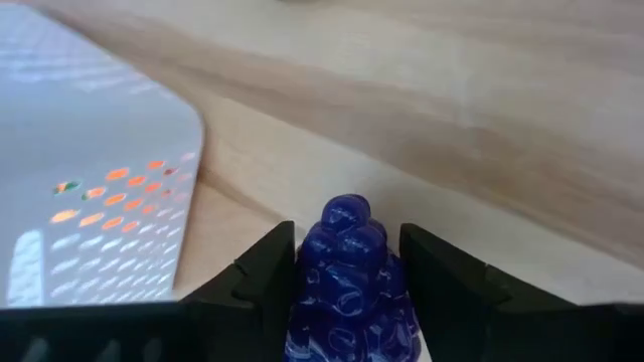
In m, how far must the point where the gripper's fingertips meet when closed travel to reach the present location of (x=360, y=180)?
0.025

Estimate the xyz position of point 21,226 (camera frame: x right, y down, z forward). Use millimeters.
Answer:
(-89, 12, 95)

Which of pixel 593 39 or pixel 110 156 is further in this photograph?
pixel 110 156

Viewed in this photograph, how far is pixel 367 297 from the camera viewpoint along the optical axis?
84mm

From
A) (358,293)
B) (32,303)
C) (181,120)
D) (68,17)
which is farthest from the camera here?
(68,17)

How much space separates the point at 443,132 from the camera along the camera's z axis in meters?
0.106

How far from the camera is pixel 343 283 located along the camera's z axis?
85mm

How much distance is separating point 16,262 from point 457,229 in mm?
140

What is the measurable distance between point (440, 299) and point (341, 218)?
0.110 ft

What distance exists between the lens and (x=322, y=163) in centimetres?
12.9

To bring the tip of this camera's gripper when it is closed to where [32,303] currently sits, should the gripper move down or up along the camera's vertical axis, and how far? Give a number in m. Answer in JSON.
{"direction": "down", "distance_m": 0.021}

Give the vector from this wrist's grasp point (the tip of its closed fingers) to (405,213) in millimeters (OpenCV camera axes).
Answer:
(19, -8, 8)

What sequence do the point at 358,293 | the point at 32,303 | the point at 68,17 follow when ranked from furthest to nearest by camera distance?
the point at 68,17 → the point at 32,303 → the point at 358,293

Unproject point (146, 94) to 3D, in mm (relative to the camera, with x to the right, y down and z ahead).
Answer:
(-75, -38, 137)

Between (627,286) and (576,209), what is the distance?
2.6 centimetres

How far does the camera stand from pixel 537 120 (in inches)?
3.66

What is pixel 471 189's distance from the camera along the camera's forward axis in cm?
10.6

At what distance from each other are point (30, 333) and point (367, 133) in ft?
0.331

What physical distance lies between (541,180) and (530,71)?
3.2 cm

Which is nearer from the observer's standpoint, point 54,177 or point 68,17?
point 54,177

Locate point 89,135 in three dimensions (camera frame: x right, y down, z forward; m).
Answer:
(-0.075, -0.016, 0.103)

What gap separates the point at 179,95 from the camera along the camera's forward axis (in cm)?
16.0

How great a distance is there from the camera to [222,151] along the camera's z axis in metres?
0.153

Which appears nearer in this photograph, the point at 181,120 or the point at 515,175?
the point at 515,175

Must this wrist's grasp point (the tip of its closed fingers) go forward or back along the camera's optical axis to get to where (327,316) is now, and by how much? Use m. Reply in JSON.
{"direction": "back", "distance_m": 0.024}

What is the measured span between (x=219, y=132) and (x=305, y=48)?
0.058 m

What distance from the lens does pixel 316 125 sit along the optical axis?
0.126 metres
